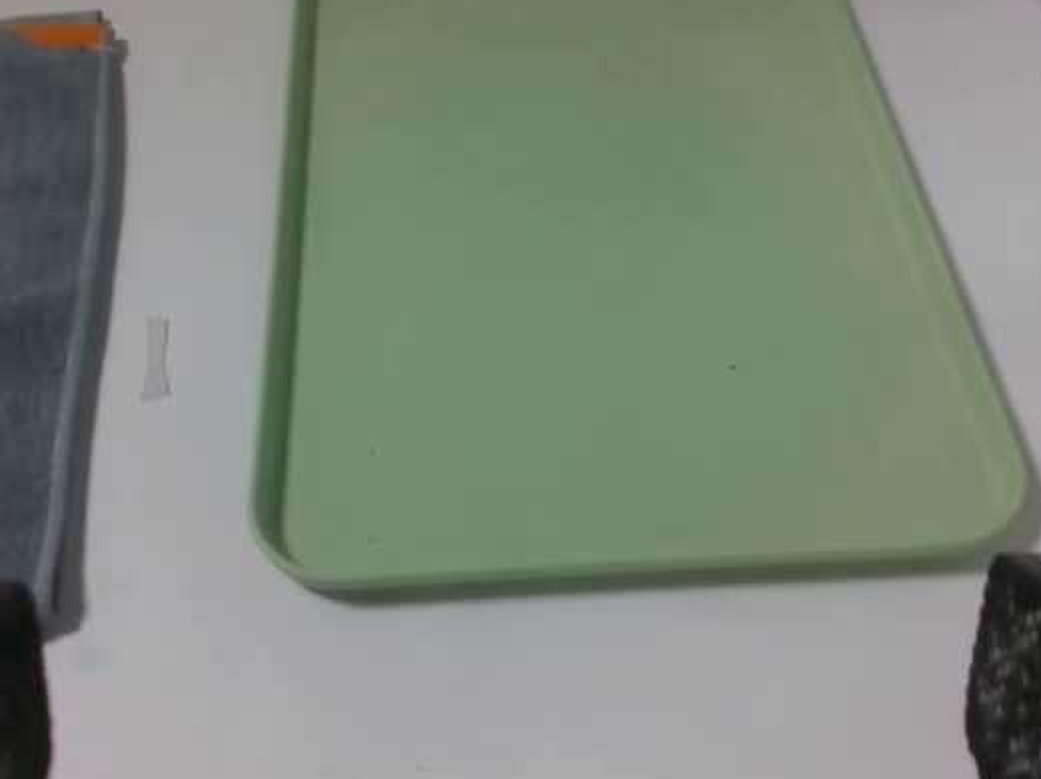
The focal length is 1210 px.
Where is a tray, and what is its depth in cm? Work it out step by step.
Location: (620, 312)
Edges: (275, 266), (932, 229)
Apparent size = sqrt((932 - 275)**2 + (266 - 229)**2) = 658 px
Actual size ~ 26.6 cm
Depth = focal length * actual size / apparent size = 1210 * 26.6 / 658 = 48.9 cm
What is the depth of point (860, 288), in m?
0.483
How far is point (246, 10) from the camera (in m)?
0.609
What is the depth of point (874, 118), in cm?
54.0
